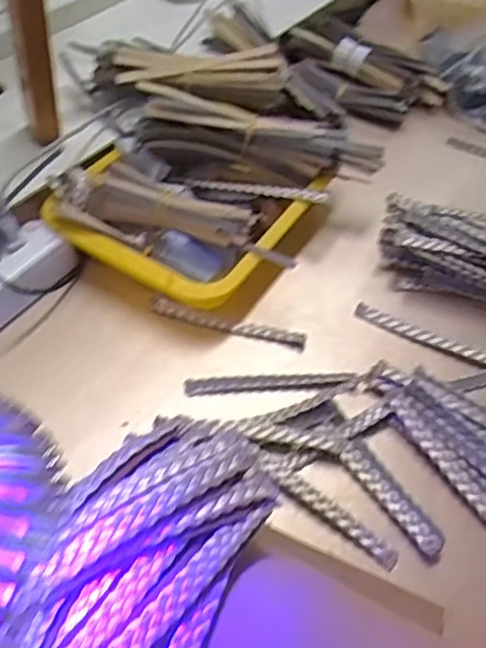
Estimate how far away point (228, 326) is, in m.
0.55
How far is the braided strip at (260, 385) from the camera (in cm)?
50.9
